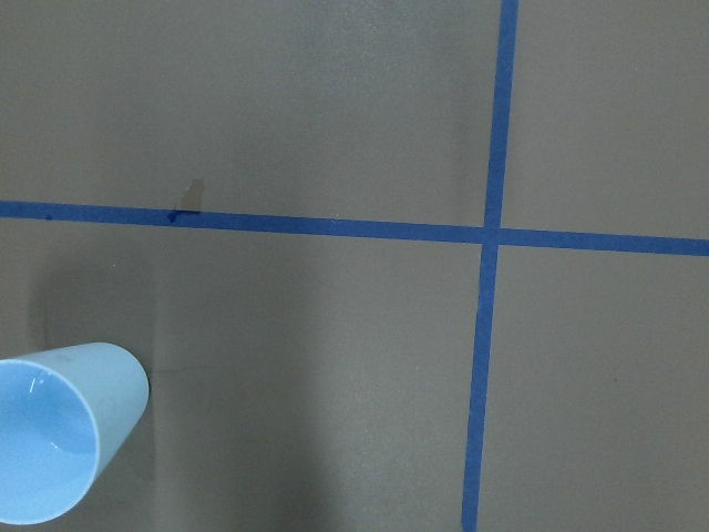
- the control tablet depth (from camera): no control tablet visible
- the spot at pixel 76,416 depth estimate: 30 centimeters
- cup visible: yes
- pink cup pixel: no pink cup in view
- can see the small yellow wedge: no
